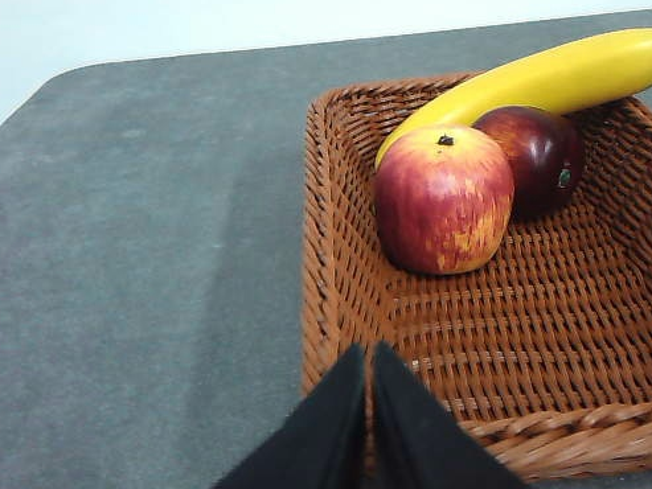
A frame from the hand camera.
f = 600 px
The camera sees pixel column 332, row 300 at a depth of 0.223 m.
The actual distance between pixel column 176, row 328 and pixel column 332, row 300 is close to 0.121 m.
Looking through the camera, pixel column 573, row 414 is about 0.176 m away.
